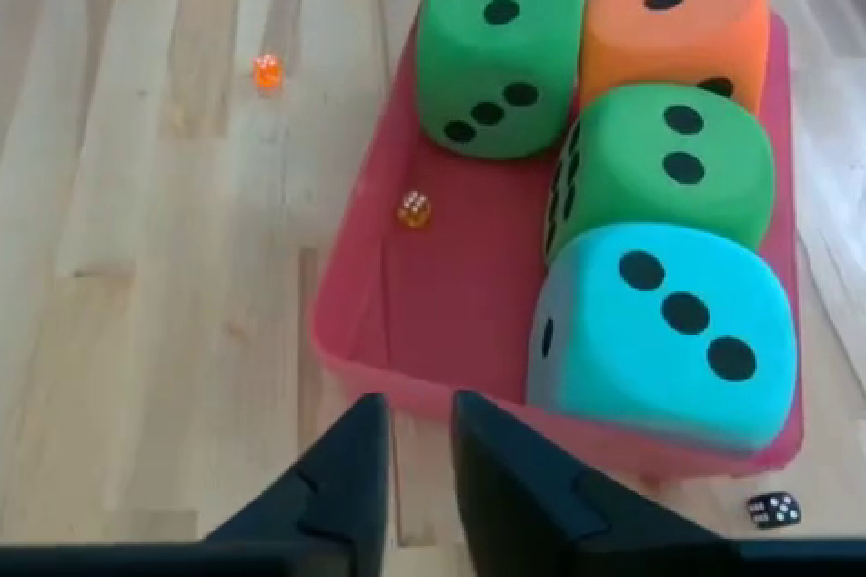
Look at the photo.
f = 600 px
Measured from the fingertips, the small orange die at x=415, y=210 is 22.3 centimetres away.
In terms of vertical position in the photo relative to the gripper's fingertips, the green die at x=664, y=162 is further up.
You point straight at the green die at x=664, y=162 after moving 10.9 centimetres right and 3.3 centimetres up.
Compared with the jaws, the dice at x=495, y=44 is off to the right.
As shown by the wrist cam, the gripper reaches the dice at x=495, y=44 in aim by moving up.
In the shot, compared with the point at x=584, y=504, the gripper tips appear higher.
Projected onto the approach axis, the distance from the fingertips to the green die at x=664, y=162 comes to 15.5 centimetres.
